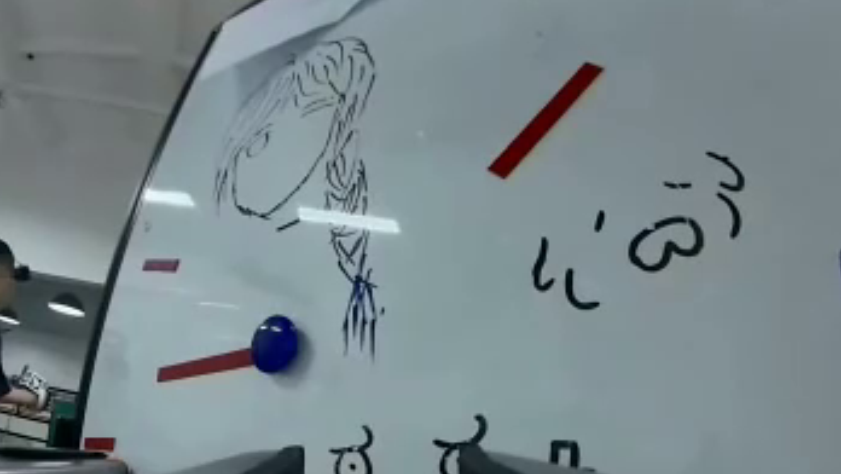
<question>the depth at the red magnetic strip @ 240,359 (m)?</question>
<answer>0.191</answer>
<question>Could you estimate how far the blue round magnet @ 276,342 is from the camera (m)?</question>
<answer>0.169</answer>
